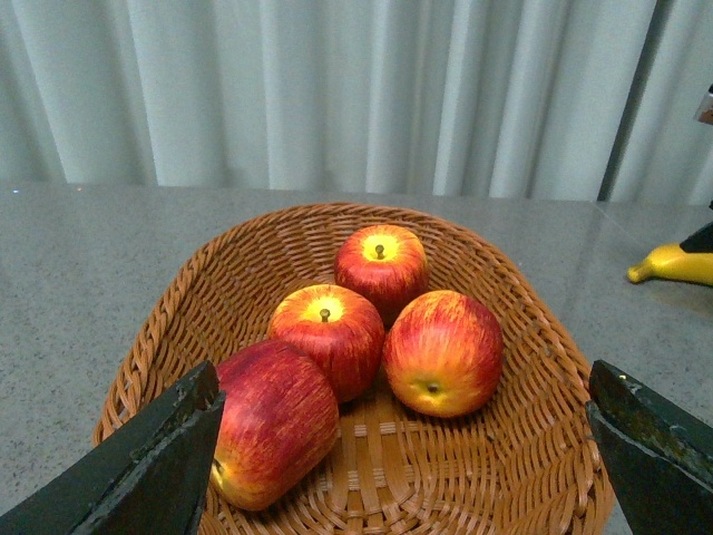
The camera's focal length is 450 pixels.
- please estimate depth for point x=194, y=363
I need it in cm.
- 26.8 centimetres
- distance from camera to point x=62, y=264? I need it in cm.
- 43.9 centimetres
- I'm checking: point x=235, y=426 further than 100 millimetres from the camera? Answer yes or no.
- Yes
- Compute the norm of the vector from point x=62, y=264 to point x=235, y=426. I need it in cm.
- 35.7 centimetres
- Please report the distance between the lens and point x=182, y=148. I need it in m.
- 0.615 metres
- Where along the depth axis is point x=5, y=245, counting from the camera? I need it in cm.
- 47.1 centimetres
